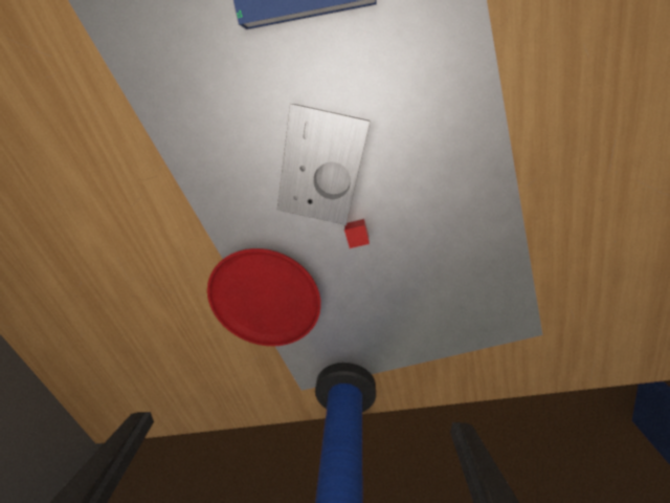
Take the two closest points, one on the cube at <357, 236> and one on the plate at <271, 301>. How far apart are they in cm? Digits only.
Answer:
6.3
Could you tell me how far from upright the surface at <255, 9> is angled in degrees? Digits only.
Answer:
90
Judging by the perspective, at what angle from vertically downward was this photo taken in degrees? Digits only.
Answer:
26
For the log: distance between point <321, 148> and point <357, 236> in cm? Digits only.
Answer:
9.9
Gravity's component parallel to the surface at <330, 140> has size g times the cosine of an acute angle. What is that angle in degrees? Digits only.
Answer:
90
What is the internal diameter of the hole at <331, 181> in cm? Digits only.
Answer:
3.8
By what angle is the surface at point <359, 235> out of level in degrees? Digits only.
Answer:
1
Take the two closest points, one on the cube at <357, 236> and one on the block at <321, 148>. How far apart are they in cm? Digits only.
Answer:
0.5
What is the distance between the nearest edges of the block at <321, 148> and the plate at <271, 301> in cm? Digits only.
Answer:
5.5
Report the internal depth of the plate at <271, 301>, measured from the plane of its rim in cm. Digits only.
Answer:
1.0
